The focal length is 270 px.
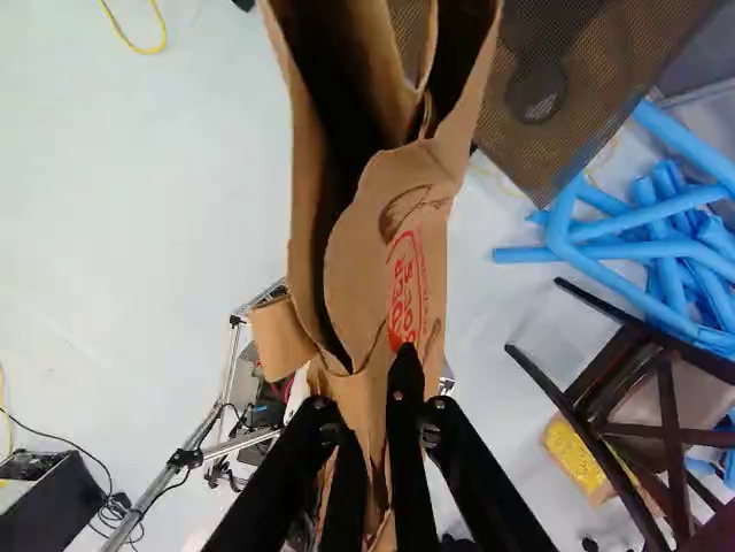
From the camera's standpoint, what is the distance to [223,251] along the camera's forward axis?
1.160m

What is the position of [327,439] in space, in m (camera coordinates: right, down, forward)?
(-0.023, 0.069, 0.124)

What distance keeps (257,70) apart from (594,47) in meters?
1.024

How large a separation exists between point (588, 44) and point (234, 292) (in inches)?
51.85

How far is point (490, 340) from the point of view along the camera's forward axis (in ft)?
4.073

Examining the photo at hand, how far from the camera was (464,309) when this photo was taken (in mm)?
1200

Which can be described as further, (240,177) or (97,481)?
(97,481)

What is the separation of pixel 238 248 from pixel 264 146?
1.391 ft

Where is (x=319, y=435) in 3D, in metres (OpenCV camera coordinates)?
(-0.026, 0.065, 0.120)

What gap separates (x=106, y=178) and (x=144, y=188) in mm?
162

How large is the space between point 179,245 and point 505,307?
56.28 inches

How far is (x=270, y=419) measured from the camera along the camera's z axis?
2.586ft

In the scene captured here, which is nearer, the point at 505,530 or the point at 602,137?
the point at 505,530

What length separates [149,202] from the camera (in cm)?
110.8

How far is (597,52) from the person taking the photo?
0.382 metres

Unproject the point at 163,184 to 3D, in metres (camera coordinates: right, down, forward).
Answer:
(-0.868, -0.414, 1.085)

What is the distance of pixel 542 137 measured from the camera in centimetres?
42.3

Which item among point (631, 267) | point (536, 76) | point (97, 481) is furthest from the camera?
point (97, 481)

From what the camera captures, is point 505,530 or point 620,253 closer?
point 505,530

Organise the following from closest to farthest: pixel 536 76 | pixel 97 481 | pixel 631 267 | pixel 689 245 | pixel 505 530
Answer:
pixel 505 530
pixel 536 76
pixel 689 245
pixel 631 267
pixel 97 481

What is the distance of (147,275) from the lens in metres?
1.200

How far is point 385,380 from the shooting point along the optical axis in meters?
0.137

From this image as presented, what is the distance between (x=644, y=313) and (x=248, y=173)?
1.740 m
